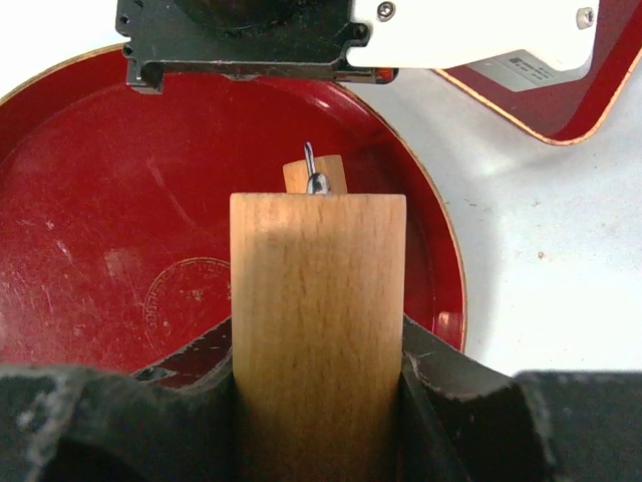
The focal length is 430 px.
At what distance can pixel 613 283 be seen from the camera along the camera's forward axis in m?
0.283

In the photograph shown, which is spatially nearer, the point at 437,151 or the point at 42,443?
the point at 42,443

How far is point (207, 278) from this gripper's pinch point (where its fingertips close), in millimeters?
124

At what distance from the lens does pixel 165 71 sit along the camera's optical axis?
153 millimetres

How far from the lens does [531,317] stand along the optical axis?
0.914 ft

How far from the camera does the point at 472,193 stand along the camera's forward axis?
0.881 feet

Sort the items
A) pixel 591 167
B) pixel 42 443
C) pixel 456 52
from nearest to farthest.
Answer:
pixel 42 443, pixel 456 52, pixel 591 167

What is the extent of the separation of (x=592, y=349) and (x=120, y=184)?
31.6 centimetres

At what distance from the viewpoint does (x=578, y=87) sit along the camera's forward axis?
0.268m

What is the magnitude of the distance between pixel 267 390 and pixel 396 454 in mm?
30

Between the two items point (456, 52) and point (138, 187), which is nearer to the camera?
point (456, 52)

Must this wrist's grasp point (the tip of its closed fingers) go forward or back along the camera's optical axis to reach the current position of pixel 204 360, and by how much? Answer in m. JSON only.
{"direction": "back", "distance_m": 0.068}

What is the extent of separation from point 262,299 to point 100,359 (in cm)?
21.9

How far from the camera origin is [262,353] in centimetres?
7.8

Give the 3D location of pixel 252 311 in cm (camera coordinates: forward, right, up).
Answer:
(7.9, -1.3, -1.3)

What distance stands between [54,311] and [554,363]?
313 mm

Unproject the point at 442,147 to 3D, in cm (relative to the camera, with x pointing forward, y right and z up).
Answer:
(26.4, 7.5, 5.7)

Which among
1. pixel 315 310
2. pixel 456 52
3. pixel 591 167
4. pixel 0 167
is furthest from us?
pixel 591 167

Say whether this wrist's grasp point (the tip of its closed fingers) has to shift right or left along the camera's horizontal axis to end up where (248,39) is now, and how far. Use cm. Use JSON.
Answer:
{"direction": "left", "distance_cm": 2.2}

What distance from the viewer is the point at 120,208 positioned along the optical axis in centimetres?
24.7

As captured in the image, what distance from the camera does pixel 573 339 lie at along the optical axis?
283mm

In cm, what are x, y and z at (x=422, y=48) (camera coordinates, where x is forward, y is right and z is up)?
(12.7, 3.0, 5.7)

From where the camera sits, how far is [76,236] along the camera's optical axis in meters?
0.246

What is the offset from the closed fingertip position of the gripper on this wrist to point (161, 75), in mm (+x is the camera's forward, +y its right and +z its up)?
(5, -57, 77)

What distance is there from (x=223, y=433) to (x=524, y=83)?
0.136 m

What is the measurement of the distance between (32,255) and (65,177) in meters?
0.049
